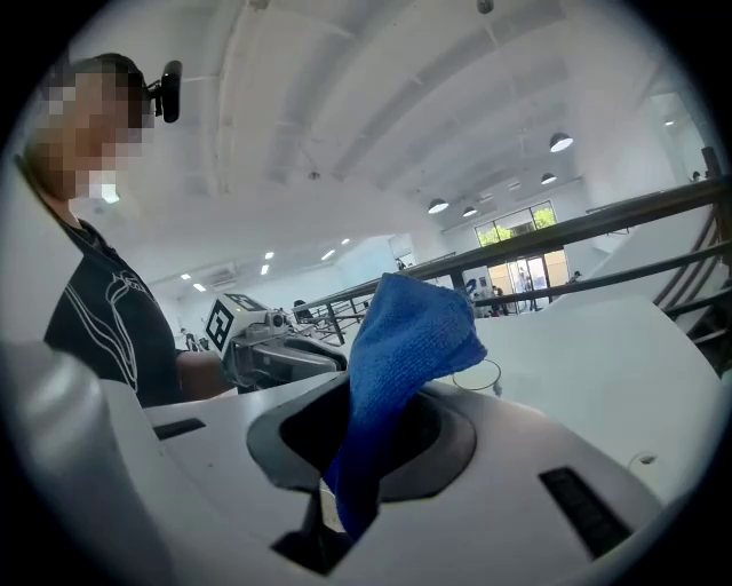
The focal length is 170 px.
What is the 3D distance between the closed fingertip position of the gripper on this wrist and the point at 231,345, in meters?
0.166

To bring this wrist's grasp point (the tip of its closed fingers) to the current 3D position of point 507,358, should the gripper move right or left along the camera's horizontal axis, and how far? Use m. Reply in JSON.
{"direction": "right", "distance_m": 0.365}

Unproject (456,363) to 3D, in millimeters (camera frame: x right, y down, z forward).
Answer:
(45, 37, 77)

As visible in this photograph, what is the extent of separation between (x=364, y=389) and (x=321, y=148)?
151.00 inches

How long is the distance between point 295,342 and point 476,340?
226 mm

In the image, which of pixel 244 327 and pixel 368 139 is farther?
pixel 368 139

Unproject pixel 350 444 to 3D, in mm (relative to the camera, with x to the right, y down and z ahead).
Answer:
(-9, 85, 76)

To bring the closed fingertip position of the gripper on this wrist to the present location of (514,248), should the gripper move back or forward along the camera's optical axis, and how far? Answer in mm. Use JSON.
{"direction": "forward", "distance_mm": 437}

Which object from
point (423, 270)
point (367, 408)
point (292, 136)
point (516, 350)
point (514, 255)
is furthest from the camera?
point (292, 136)

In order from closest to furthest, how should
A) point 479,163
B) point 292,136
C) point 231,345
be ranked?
point 231,345
point 292,136
point 479,163

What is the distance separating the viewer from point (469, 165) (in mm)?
3740

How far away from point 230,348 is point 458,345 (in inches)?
9.11

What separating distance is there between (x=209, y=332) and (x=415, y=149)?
4721 millimetres

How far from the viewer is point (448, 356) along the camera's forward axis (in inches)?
3.02

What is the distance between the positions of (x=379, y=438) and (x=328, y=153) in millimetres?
4015

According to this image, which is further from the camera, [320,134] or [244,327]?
[320,134]

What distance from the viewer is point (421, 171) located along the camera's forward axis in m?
4.010

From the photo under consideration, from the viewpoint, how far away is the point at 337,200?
4002 mm

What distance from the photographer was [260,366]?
17.2 centimetres

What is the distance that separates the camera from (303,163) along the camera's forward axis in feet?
9.317

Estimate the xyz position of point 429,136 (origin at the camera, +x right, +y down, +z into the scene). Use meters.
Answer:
(1.374, -3.322, 2.902)

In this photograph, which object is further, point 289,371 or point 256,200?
point 256,200

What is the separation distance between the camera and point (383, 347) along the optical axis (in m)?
0.087

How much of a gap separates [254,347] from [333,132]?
3.613m

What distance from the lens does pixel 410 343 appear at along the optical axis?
0.273 feet

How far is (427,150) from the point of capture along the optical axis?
3306mm

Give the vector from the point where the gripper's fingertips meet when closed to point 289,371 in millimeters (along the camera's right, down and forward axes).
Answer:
(-78, 39, 67)
